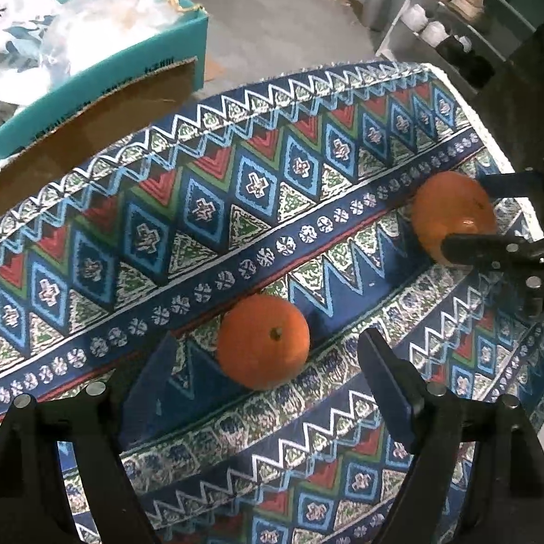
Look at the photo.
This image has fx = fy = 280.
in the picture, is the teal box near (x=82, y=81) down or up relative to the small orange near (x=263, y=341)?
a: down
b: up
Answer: b
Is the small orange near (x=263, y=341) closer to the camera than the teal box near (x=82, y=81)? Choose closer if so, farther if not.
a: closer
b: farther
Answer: a
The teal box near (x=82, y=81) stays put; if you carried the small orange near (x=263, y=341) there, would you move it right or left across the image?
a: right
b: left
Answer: b
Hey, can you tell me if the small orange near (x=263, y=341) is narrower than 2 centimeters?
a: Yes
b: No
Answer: b
